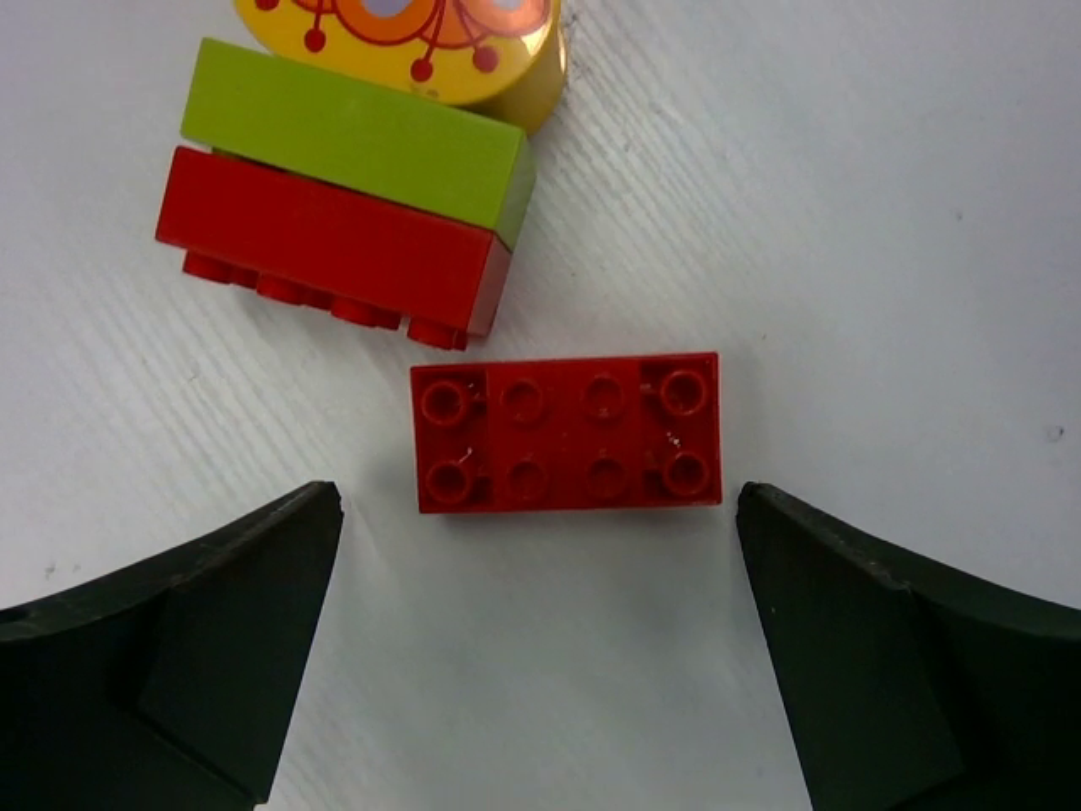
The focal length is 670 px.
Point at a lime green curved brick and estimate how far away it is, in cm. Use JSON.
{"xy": [362, 136], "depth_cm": 12.1}
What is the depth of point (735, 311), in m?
0.15
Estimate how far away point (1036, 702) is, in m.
0.06
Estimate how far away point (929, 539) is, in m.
0.15
